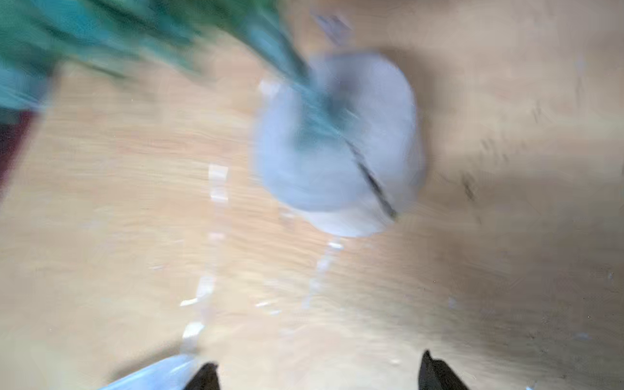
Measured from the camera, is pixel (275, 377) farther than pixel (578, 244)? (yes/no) yes
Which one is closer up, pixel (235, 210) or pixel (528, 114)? pixel (528, 114)
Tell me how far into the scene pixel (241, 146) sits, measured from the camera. 0.26 meters
